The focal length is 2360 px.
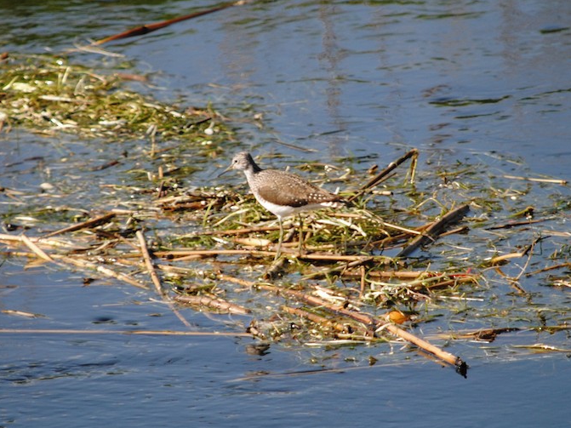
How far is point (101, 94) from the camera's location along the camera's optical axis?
22284mm

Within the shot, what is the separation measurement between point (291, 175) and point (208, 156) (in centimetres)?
417

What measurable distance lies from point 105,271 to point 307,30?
11901mm

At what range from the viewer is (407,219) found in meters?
15.9

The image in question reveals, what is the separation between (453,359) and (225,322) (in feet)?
6.97

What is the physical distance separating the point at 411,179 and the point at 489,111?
3.60m

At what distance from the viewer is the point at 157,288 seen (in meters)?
14.1

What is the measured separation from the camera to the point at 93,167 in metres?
19.0

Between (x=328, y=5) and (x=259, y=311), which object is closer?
(x=259, y=311)

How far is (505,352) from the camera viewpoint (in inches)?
477

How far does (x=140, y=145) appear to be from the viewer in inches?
788

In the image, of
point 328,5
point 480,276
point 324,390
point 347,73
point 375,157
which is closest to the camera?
point 324,390

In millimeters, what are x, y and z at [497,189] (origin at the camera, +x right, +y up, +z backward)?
(1492, 174, -16608)

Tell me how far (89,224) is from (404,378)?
15.6ft

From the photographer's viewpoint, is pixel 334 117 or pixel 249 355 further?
pixel 334 117

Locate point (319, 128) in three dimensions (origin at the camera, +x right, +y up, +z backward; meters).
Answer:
(0.29, 0.72, -20.05)

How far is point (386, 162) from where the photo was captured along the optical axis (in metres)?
18.0

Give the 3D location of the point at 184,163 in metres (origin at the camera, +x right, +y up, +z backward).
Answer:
(-0.81, 0.40, -18.88)

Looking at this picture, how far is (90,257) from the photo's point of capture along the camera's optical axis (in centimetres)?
1530

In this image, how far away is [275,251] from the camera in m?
14.9

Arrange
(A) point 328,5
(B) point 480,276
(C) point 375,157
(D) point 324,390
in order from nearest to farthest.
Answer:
(D) point 324,390, (B) point 480,276, (C) point 375,157, (A) point 328,5

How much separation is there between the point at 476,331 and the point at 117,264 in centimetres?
339
